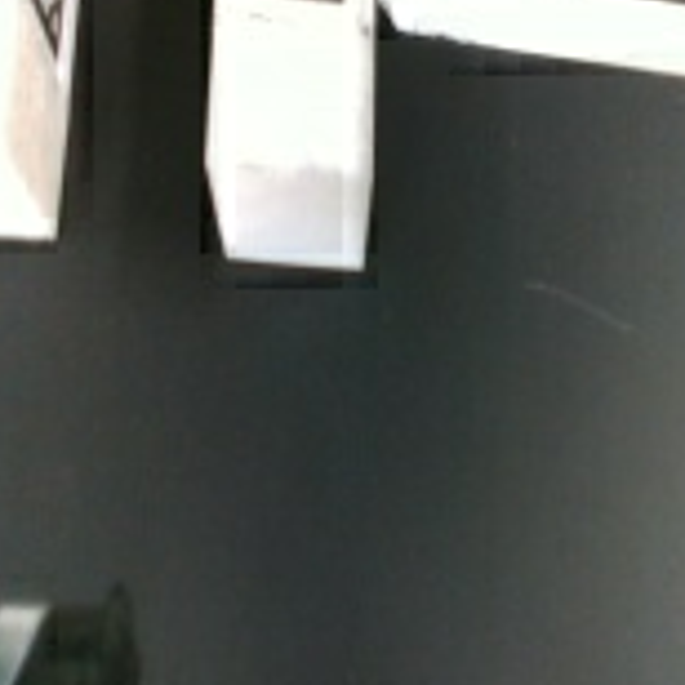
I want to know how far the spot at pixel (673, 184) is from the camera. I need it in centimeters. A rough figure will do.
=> Approx. 16 cm
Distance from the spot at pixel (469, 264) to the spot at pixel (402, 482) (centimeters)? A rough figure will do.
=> Approx. 3 cm
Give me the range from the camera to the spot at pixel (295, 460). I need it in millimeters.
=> Approx. 150 mm
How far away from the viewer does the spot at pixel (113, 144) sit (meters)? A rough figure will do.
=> Approx. 0.16 m
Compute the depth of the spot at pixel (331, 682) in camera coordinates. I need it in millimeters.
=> Approx. 144 mm
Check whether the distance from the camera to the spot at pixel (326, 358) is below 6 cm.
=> No
